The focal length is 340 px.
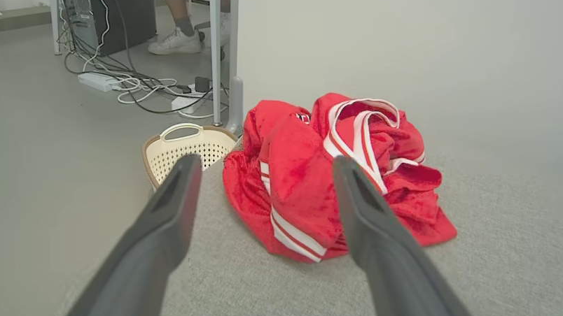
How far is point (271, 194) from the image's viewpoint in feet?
0.94

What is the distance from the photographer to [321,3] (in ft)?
2.64

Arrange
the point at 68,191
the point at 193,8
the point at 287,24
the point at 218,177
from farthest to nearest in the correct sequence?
1. the point at 193,8
2. the point at 68,191
3. the point at 287,24
4. the point at 218,177

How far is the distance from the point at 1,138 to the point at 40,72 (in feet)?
2.19

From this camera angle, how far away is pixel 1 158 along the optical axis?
1143mm

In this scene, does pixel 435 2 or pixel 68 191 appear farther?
pixel 68 191

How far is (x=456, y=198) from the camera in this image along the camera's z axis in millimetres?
382

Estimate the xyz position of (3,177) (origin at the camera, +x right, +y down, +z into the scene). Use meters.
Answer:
(-0.889, 0.065, 1.065)

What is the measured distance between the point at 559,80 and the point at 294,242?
2.196 feet

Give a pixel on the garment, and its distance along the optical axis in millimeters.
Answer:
(321, 180), 273 millimeters

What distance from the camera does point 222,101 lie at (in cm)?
123.0

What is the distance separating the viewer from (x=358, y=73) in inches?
33.01

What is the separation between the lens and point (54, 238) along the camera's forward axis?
868 millimetres

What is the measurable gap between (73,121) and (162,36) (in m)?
0.89

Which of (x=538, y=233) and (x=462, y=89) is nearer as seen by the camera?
(x=538, y=233)

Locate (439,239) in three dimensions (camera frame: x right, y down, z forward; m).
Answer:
(0.143, 0.074, 0.316)

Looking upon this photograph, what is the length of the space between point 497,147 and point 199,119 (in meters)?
1.00

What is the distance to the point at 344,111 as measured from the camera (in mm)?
355
